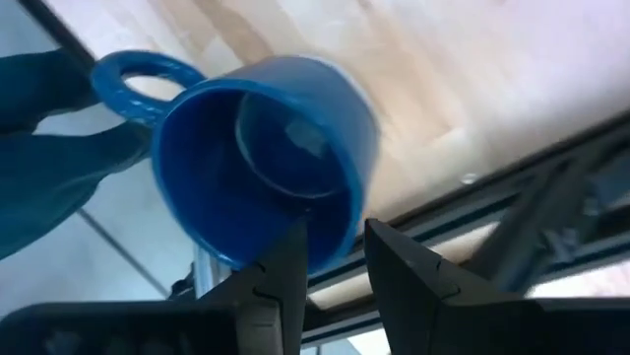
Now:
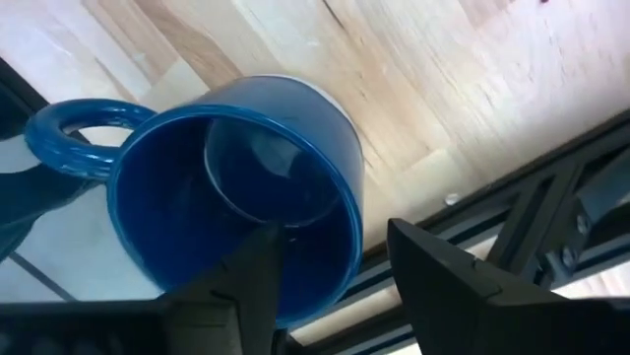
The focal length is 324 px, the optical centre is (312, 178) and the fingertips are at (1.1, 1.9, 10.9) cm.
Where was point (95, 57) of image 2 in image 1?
[148, 35]
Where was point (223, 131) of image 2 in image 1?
[254, 104]
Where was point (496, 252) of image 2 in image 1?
[495, 236]
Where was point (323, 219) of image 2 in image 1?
[334, 195]
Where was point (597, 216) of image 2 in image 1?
[609, 201]
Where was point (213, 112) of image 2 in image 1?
[241, 87]
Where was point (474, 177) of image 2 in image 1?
[493, 158]
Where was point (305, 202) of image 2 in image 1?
[322, 178]
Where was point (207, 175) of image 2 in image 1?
[237, 144]
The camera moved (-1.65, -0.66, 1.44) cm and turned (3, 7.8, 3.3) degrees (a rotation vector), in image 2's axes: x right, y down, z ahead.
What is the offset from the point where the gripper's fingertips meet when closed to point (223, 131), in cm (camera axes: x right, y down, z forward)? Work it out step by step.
Same point in image 1: (254, 104)
Lens distortion: small
Corrected for the turn = (254, 104) rotated by (-3, -7.8, -3.3) degrees = (204, 124)
Shift in x = 204 - 223 = -19 px
Pixels from centre = 204 - 312 = -108 px
Depth = (focal length * move right - pixels from centre * move ahead) / shift = (324 * (-1.65) - (-108) * 1.44) / (-19) = (-534.6 - (-155.52)) / (-19) = -379.08 / (-19) = 20.0 cm
Right of the camera = (x - centre x) * depth / focal length = (223 - 312) * 20.0 / 324 = -5.5 cm
Down from the camera = (y - centre y) * depth / focal length = (131 - 178) * 20.0 / 324 = -2.9 cm
From the fingertips = (right, down, depth) - fingertips = (-5.5, -2.9, 20.0) - (1.1, 1.9, 10.9) = (-6.6, -4.8, 9.1) cm
Would the fingertips close on that exact spot? no
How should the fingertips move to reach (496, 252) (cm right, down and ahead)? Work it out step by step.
Same point in image 1: (495, 236)
Lens distortion: small
Corrected for the turn = (495, 236) rotated by (-3, -7.8, -3.3) degrees = (445, 241)
Shift in x = 445 - 496 = -51 px
Pixels from centre = 445 - 312 = 133 px
Depth = (focal length * move right - pixels from centre * move ahead) / shift = (324 * (-1.65) - 133 * 1.44) / (-51) = (-534.6 - 191.52) / (-51) = -726.12 / (-51) = 14.2 cm
Right of the camera = (x - centre x) * depth / focal length = (496 - 312) * 14.2 / 324 = 8.1 cm
Down from the camera = (y - centre y) * depth / focal length = (252 - 178) * 14.2 / 324 = 3.2 cm
From the fingertips = (right, down, depth) - fingertips = (8.1, 3.2, 14.2) - (1.1, 1.9, 10.9) = (7.0, 1.3, 3.3) cm
Would the fingertips close on that exact spot? no
